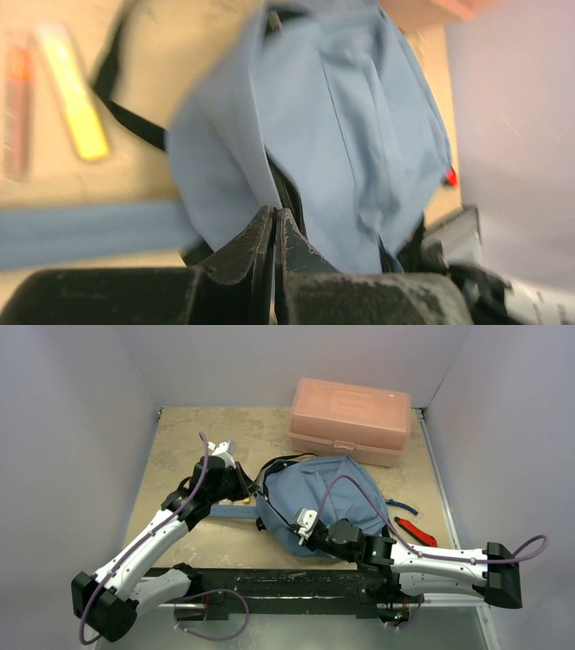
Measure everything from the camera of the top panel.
Operator: What depth does the camera see the yellow stick at [75, 101] at? [mm]
Robot: About 248 millimetres from the camera.
Operator: What is the longest dimension of the yellow stick at [75, 101]? [mm]
Robot: Looks like 122 millimetres.
